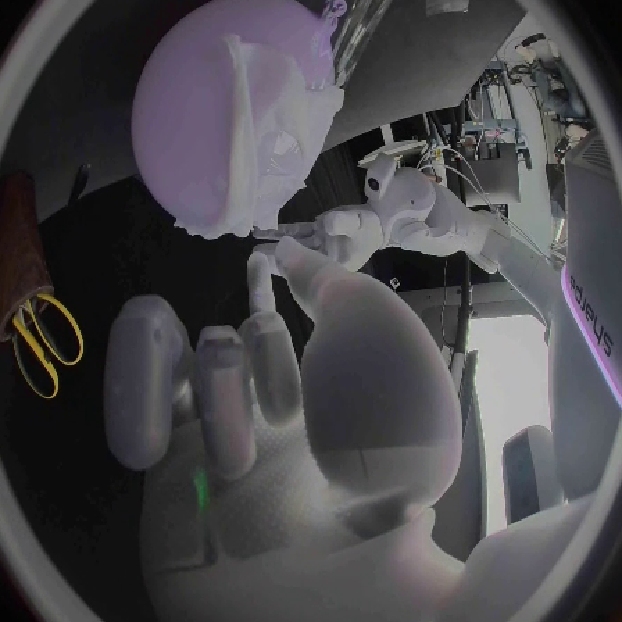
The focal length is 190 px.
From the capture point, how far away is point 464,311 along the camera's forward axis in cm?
54.8

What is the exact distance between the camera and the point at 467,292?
1.806 ft

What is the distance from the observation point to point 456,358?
0.512 m

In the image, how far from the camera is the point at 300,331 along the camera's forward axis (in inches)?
43.55

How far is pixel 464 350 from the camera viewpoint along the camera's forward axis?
0.510 meters

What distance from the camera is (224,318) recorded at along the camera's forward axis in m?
0.634

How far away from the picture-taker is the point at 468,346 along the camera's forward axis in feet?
1.680
